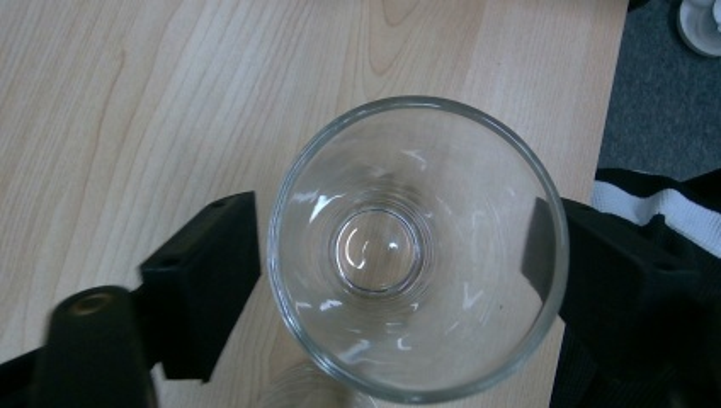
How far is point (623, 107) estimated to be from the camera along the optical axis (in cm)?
83.6

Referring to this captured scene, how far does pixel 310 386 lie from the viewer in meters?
0.173

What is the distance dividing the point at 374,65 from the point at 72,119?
0.515 feet

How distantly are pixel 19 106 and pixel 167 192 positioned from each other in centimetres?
8.8

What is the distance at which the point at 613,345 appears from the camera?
0.237ft

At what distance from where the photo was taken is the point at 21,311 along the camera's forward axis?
17.2 centimetres

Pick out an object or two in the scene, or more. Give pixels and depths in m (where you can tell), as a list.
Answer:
- clear drinking glass (417, 247)
- wooden table (128, 102): 0.187 m

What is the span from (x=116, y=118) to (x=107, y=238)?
0.200ft

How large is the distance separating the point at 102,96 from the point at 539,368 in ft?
0.850

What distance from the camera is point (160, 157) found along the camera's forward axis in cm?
18.4

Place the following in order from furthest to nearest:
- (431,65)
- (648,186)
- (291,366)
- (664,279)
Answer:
1. (648,186)
2. (431,65)
3. (291,366)
4. (664,279)

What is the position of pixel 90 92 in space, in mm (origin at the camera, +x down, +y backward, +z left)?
(-57, -187, 138)

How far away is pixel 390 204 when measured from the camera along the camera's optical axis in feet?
0.582

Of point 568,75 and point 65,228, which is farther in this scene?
point 568,75

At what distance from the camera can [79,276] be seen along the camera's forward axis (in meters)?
0.175

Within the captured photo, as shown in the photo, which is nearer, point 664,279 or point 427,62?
point 664,279

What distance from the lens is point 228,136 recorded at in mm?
188

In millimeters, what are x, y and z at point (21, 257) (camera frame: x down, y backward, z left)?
(25, -175, 162)
